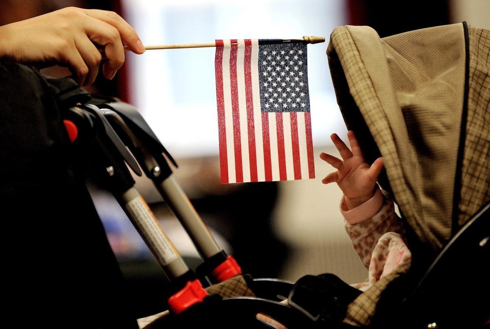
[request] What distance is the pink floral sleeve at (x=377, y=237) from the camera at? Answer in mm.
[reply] 759 millimeters.
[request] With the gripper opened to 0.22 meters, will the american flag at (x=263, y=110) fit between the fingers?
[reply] Yes.
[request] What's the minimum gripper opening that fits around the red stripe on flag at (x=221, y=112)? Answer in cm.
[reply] 0.7 centimeters.
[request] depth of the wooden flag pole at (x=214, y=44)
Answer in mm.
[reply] 744 millimeters.
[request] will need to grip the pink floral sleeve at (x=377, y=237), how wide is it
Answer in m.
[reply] 0.058 meters.
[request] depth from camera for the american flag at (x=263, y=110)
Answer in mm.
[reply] 771 millimeters.
